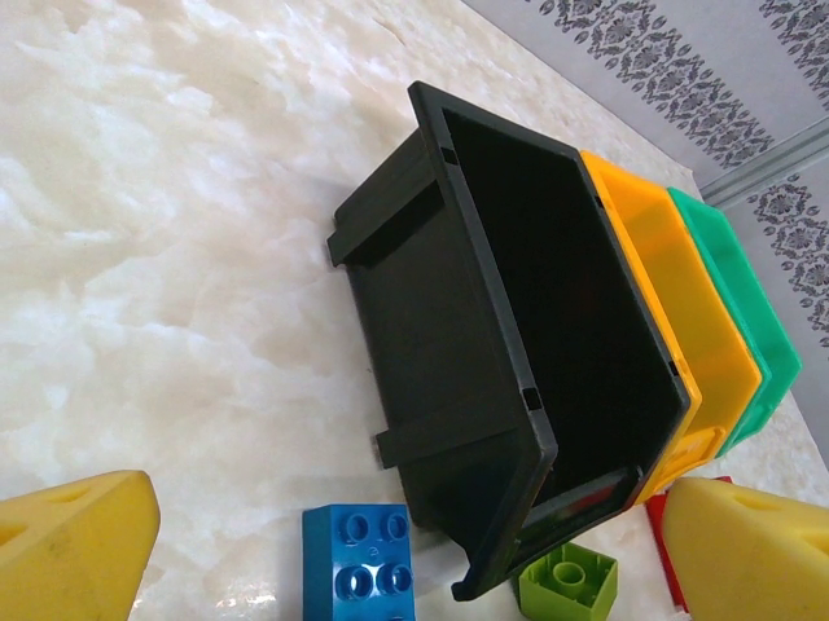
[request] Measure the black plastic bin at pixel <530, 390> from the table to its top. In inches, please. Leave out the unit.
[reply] 3.1
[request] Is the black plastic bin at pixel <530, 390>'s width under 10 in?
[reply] yes
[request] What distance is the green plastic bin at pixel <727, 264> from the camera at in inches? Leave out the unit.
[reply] 16.3
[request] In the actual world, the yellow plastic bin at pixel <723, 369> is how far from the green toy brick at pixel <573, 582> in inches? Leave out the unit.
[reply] 7.1
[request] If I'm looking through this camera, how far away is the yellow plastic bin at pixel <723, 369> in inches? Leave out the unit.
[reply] 12.4
